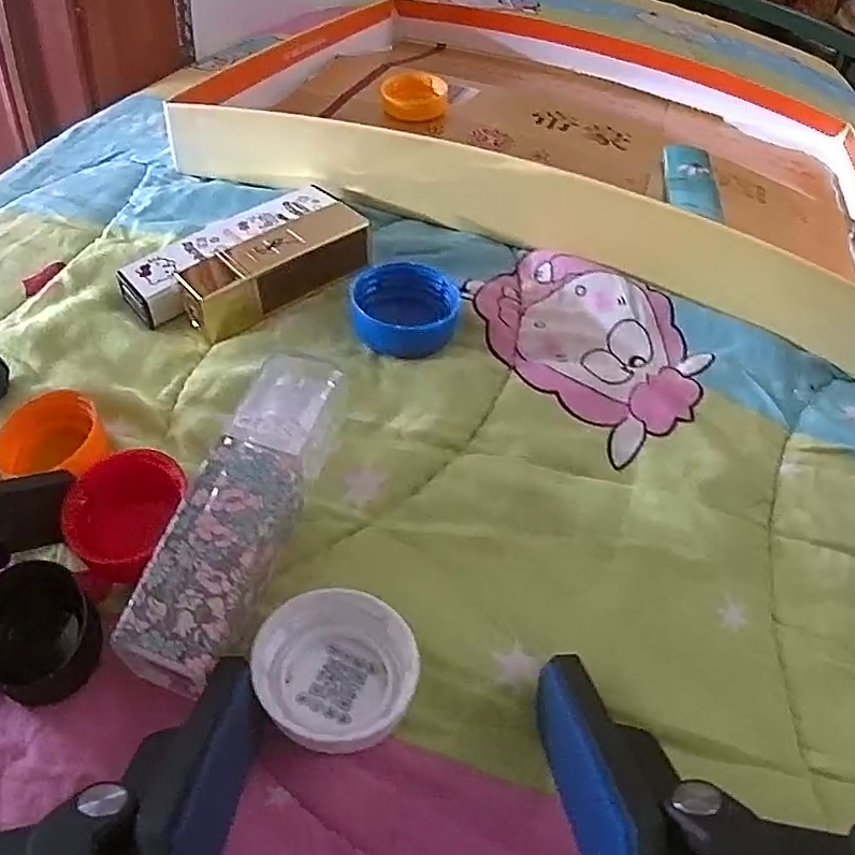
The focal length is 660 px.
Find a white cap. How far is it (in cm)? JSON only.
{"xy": [334, 663], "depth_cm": 12.2}
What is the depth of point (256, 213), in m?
0.207
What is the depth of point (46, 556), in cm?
13.9
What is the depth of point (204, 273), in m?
0.178
